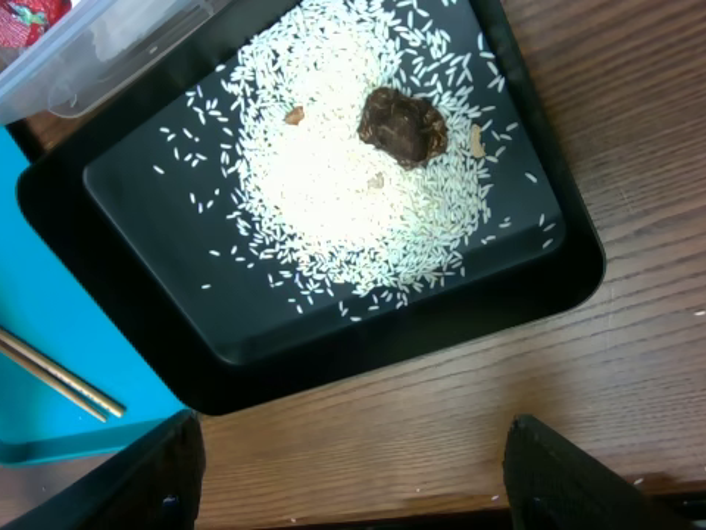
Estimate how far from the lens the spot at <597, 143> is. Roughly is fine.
9 in
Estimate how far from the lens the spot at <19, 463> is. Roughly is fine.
18 in
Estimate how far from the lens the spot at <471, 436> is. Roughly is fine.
13 in
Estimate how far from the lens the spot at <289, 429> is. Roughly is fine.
15 in
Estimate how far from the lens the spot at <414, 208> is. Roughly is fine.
10 in
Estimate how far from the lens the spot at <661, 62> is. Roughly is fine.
8 in
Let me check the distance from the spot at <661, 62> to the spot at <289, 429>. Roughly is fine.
13 in
